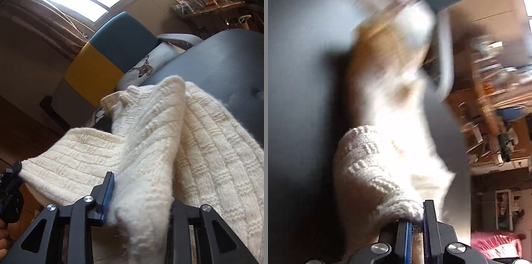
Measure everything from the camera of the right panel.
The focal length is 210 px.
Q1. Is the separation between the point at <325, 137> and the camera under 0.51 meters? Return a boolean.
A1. True

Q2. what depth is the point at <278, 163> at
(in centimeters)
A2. Around 20.1 centimeters.

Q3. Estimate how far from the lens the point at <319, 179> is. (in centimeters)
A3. Around 24.1 centimeters.

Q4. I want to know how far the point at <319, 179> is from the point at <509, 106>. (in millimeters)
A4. Around 1701 millimeters.

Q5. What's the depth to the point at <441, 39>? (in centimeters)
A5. Around 81.0 centimeters.

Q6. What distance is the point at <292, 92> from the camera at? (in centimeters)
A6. Around 23.4 centimeters.

